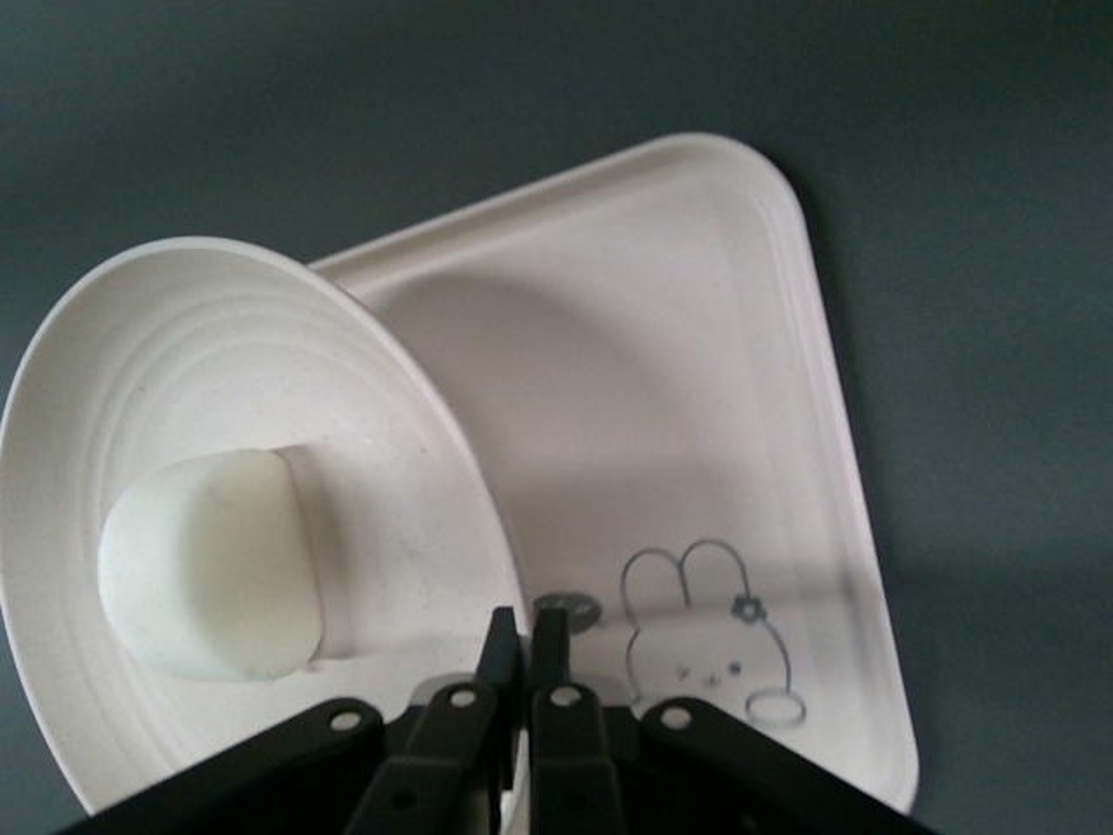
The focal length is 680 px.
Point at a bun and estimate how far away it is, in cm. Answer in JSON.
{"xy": [211, 564], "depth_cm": 18.3}
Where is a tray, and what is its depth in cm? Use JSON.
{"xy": [696, 348], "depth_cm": 21.1}
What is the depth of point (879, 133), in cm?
19.0
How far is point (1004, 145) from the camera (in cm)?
18.1
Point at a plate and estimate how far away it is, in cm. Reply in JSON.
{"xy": [228, 348], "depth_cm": 17.5}
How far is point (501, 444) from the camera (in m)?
0.236
